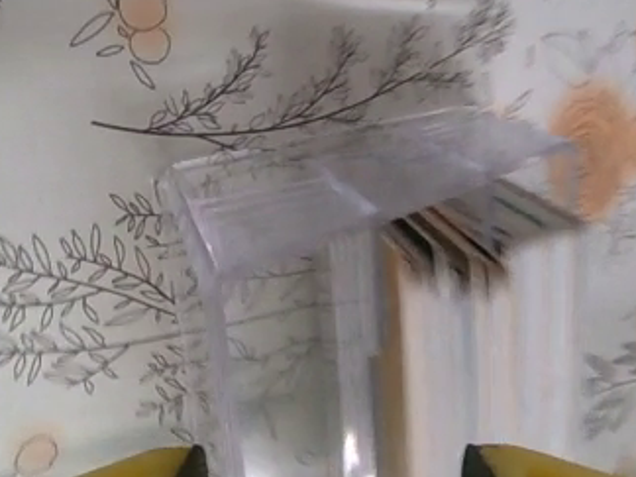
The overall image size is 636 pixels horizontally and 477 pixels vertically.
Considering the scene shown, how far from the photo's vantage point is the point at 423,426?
12.7 centimetres

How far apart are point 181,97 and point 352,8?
0.05m

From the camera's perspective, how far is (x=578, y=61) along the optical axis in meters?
0.23

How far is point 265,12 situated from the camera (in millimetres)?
169

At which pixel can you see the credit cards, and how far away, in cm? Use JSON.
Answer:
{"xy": [474, 318], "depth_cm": 12.6}

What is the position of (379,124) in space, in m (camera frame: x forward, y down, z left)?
(0.193, -0.029, -0.016)

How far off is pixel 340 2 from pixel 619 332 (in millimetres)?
166

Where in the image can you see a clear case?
(279, 220)

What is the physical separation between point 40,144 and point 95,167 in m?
0.01

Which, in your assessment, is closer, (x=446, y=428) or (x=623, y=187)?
(x=446, y=428)

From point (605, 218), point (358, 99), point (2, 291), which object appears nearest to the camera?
point (2, 291)

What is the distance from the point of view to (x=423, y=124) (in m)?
0.20

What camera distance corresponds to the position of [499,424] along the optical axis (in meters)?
0.14

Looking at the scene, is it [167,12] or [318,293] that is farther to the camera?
[318,293]

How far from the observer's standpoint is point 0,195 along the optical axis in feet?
0.48

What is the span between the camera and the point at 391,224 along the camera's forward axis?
0.13m

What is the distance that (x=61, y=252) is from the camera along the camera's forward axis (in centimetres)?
15.4

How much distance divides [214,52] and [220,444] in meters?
0.09

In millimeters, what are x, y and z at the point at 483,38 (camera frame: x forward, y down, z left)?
(208, -55, -46)
